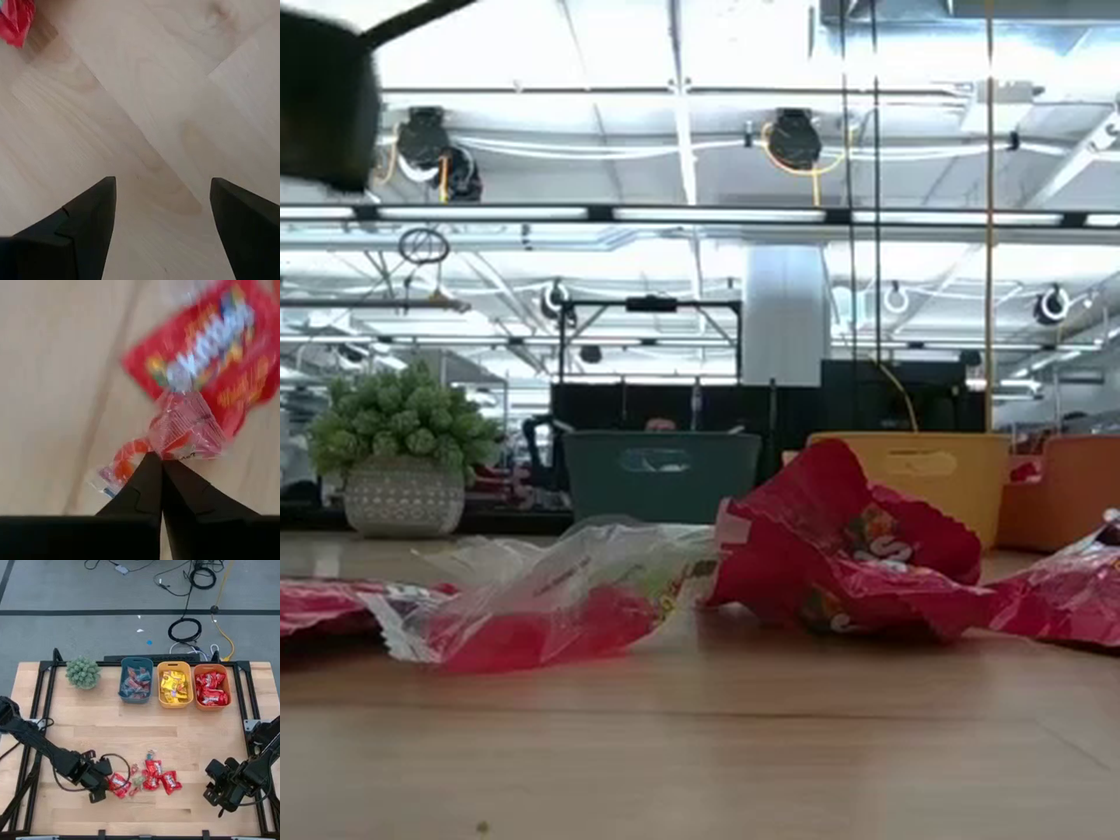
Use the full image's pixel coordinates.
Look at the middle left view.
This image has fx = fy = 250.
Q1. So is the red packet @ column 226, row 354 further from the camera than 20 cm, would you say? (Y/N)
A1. N.

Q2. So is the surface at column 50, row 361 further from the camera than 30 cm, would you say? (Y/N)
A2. N.

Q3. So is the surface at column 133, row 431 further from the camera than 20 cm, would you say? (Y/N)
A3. N.

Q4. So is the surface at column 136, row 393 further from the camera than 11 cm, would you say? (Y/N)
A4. Y.

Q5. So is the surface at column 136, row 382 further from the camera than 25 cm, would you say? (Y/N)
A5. N.

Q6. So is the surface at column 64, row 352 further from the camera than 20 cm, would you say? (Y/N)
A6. N.

